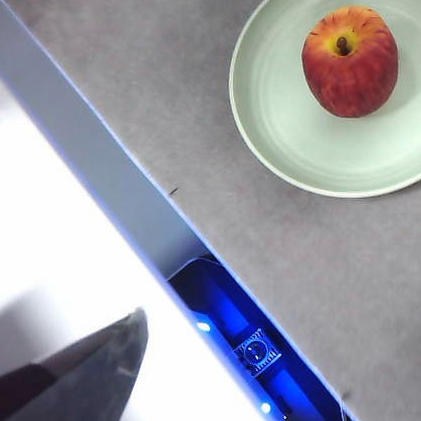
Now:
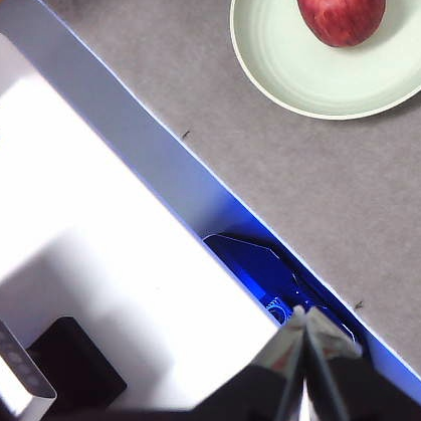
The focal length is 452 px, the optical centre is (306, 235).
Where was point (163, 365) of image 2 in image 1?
out of view
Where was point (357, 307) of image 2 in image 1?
[344, 398]
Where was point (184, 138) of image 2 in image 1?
[171, 195]
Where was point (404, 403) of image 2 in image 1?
on the gripper
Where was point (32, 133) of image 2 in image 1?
[7, 174]
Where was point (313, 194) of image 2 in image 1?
[307, 269]
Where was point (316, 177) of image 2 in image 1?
[310, 251]
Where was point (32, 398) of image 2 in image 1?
out of view
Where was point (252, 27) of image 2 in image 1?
[253, 82]
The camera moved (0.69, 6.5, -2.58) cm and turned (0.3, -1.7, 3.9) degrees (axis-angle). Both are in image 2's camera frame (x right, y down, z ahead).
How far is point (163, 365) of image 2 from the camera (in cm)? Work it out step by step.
Same point in image 1: out of view, so can't triangulate
Estimated depth ≈ 38.6 cm
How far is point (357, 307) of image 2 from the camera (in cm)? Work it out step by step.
Same point in image 1: (344, 398)
Lens distortion: small
Without the rotation = (344, 398) rotated by (-0.3, 1.7, -3.9) degrees = (369, 398)
Shift in y = 398 - 307 = 91 px
Pixels from centre = 398 - 235 = 163 px
Depth = (focal length × move down - pixels from centre × move ahead) / shift = (452 × 6.5 - 163 × (-2.58)) / 91 = (2938 - (-420.54)) / 91 = 3358.54 / 91 = 36.9 cm
